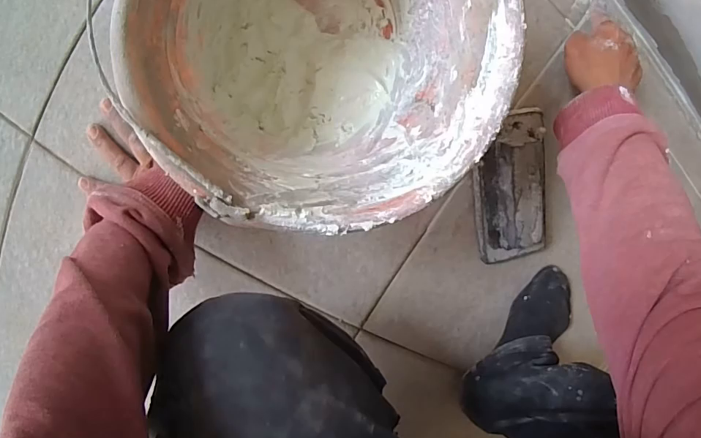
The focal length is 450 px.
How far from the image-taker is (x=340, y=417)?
264 mm

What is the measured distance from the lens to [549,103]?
1.426 ft

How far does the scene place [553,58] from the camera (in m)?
0.42

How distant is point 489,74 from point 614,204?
138mm

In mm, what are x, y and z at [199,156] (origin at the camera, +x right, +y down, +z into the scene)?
(-92, -37, 258)

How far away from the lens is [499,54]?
25.7 centimetres

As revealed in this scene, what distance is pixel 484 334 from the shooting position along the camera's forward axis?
514 millimetres

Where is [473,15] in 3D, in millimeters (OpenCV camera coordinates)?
(74, -138, 273)

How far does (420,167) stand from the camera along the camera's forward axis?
28.6cm

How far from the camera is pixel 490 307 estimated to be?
0.50 metres

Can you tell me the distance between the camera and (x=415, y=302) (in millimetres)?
480

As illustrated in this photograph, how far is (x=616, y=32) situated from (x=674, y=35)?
10.7 centimetres

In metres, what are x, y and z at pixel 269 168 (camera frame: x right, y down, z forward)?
(-0.056, -0.034, 0.302)

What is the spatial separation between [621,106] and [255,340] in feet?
1.11

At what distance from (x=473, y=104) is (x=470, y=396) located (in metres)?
0.36

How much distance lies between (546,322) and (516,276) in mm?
66

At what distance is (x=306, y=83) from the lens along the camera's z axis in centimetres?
37.5

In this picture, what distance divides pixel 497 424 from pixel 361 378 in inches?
9.03
